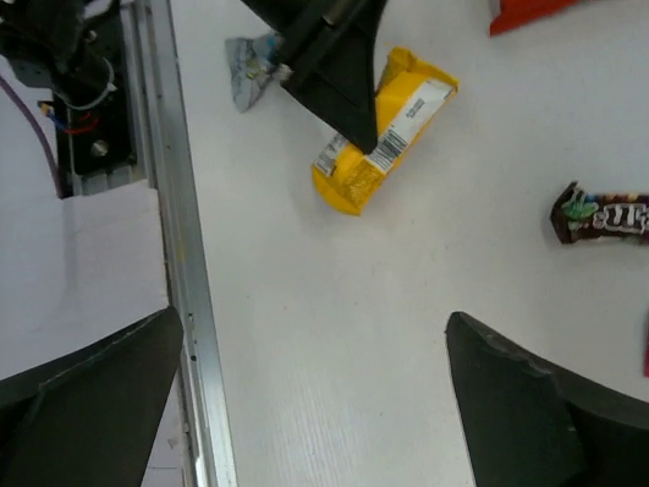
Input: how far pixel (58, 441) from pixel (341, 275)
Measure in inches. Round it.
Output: 14 inches
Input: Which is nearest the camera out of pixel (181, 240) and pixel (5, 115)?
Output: Pixel (181, 240)
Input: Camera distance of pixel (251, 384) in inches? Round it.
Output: 17 inches
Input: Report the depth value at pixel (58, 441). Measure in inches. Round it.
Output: 3 inches
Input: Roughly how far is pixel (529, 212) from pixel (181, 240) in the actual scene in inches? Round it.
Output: 13 inches
